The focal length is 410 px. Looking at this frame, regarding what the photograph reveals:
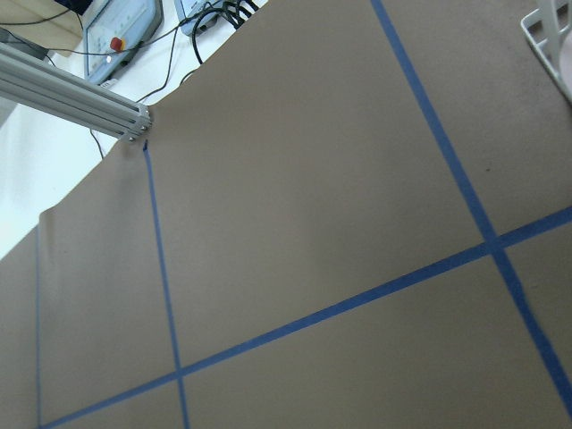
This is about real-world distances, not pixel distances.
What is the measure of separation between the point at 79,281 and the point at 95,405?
8.16 inches

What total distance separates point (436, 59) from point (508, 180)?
5.19 inches

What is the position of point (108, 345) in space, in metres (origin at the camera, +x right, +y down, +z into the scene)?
(-0.267, 0.199, 0.619)

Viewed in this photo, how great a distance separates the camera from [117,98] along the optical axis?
607mm

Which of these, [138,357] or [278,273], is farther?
[138,357]

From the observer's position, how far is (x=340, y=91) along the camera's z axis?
43.4cm

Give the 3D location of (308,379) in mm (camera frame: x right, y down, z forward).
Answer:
(21, 159, 394)

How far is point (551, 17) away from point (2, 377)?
1.060m

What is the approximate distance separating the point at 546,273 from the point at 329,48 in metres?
0.309

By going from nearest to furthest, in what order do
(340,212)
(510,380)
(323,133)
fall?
(510,380) < (340,212) < (323,133)

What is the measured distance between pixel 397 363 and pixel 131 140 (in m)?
0.532

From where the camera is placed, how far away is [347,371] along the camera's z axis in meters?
0.371

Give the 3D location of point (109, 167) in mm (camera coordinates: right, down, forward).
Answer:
(-308, -79, 717)

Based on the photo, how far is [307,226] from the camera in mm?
429

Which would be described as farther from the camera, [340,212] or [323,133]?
[323,133]

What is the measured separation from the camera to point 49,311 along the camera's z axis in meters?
0.764

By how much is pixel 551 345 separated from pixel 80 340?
2.161 feet

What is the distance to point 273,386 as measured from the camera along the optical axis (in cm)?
41.8

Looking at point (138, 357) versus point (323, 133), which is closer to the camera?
point (323, 133)

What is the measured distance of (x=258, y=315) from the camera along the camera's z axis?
44.7cm

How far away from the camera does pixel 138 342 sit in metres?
0.574

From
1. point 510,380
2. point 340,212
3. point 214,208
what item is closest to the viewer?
point 510,380

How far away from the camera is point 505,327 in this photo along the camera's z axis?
300mm
